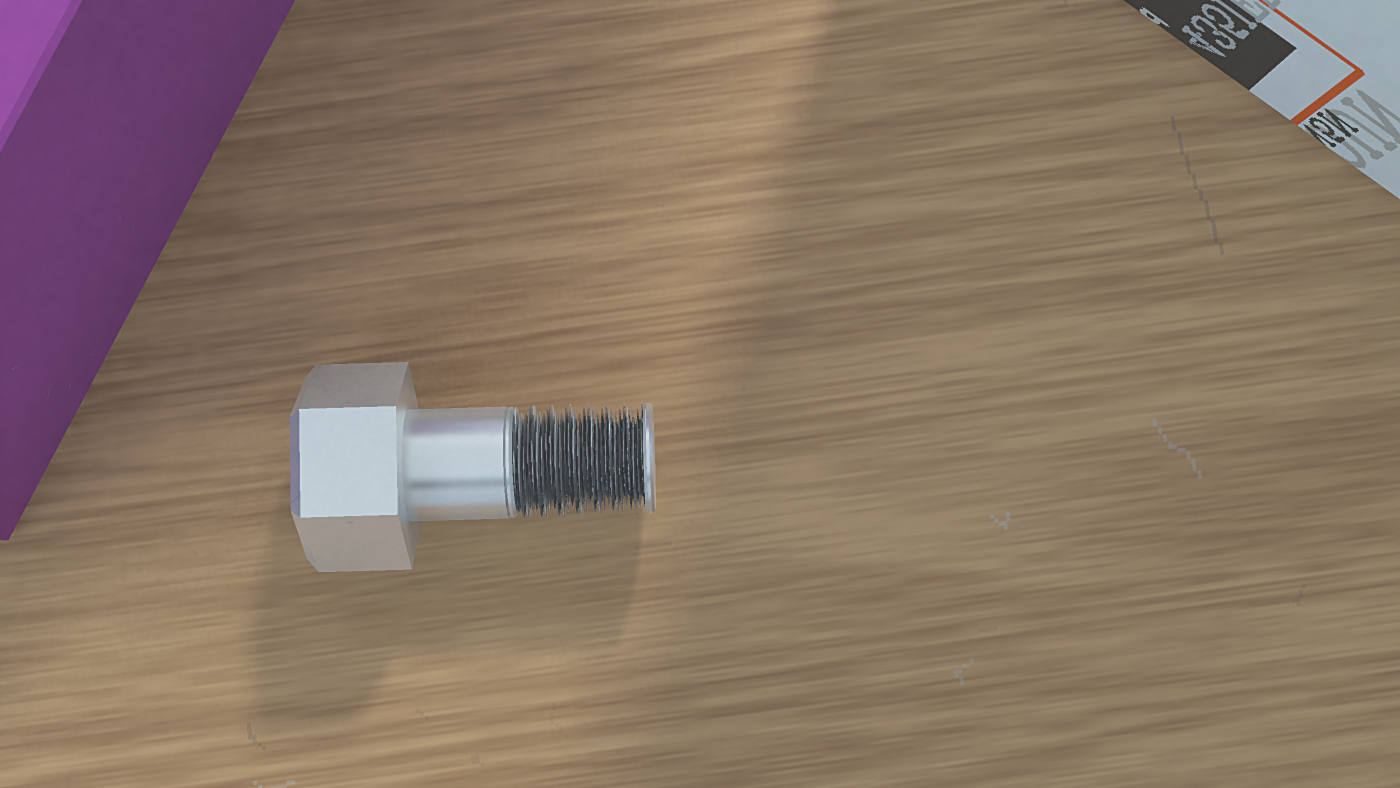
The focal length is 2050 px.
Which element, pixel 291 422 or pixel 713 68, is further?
pixel 713 68

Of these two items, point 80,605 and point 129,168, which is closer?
point 129,168

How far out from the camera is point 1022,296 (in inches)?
11.77

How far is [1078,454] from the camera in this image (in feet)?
0.974

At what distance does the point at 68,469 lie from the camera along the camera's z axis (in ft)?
0.974

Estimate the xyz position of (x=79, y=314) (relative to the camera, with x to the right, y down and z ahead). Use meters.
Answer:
(-0.084, -0.011, 0.279)

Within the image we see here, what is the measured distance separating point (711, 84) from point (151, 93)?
0.268 ft

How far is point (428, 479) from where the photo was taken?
27.7 cm

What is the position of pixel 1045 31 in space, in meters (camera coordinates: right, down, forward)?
(0.051, -0.053, 0.302)

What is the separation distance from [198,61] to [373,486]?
0.203ft

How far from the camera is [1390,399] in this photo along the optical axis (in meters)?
0.298

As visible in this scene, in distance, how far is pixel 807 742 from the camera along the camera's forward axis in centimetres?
29.3

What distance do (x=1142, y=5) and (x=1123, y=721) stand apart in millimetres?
104

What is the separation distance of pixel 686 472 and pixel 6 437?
0.307 ft

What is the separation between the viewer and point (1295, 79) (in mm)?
286

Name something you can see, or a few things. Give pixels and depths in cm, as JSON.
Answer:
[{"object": "bolt", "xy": [442, 464], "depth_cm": 27.7}]

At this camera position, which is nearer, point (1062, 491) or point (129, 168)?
point (129, 168)

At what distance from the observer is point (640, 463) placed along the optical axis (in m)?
0.280
